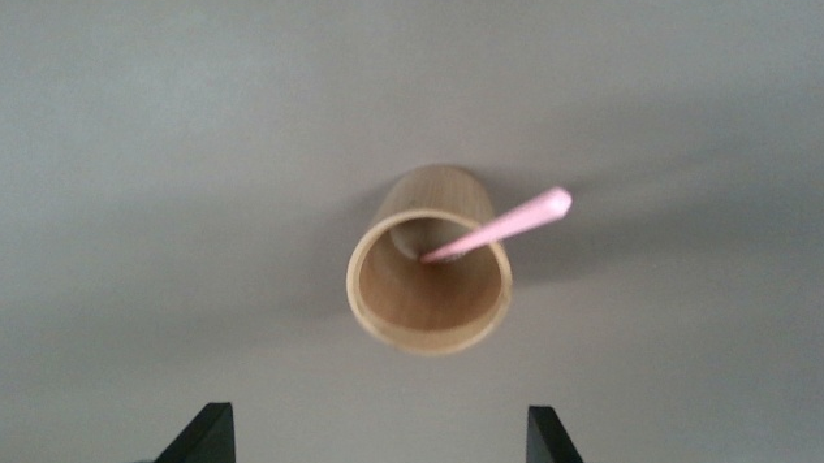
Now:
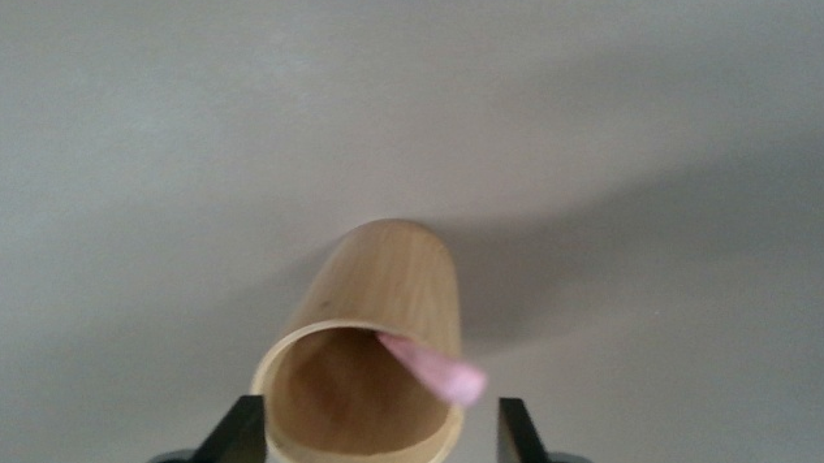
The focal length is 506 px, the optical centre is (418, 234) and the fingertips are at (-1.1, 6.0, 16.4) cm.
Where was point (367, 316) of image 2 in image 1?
[449, 210]
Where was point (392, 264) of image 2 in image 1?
[456, 187]
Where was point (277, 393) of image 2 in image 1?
[364, 273]
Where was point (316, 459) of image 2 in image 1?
[388, 329]
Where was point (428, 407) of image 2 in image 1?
[481, 291]
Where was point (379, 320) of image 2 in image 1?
[457, 214]
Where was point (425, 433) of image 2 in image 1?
[476, 314]
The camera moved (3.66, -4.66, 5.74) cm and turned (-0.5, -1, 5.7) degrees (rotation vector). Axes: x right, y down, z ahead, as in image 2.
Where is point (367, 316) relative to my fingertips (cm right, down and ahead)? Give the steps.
Same point in image 1: (449, 210)
Lens distortion: small
Without the rotation = (449, 210) rotated by (0.5, 1, -5.7) degrees = (455, 202)
Shift in y = 202 − 316 = -114 px
Pixels from centre = 202 − 234 = -32 px
Depth = (focal length × move down − pixels from centre × move ahead) ÷ shift = (506 × (-4.66) − (-32) × 5.74) ÷ (-114) = (-2357.96 − (-183.68)) ÷ (-114) = -2174.28 ÷ (-114) = 19.1 cm
Right of the camera = (x − centre x) × depth ÷ focal length = (367 − 418) × 19.1 ÷ 506 = -1.9 cm
Down from the camera = (y − centre y) × depth ÷ focal length = (316 − 234) × 19.1 ÷ 506 = 3.1 cm
From the fingertips = (right, down, depth) − fingertips = (-1.9, 3.1, 19.1) − (-1.1, 6.0, 16.4) = (-0.8, -2.9, 2.7) cm
Between the fingers? no
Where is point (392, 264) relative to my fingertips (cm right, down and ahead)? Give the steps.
Same point in image 1: (456, 187)
Lens distortion: small
Without the rotation = (456, 187) rotated by (0.5, 1, -5.7) degrees = (460, 178)
Shift in y = 178 − 264 = -86 px
Pixels from centre = 178 − 234 = -56 px
Depth = (focal length × move down − pixels from centre × move ahead) ÷ shift = (506 × (-4.66) − (-56) × 5.74) ÷ (-86) = (-2357.96 − (-321.44)) ÷ (-86) = -2036.52 ÷ (-86) = 23.7 cm
Right of the camera = (x − centre x) × depth ÷ focal length = (392 − 418) × 23.7 ÷ 506 = -1.2 cm
Down from the camera = (y − centre y) × depth ÷ focal length = (264 − 234) × 23.7 ÷ 506 = 1.4 cm
From the fingertips = (right, down, depth) − fingertips = (-1.2, 1.4, 23.7) − (-1.1, 6.0, 16.4) = (-0.1, -4.6, 7.3) cm
Between the fingers? no
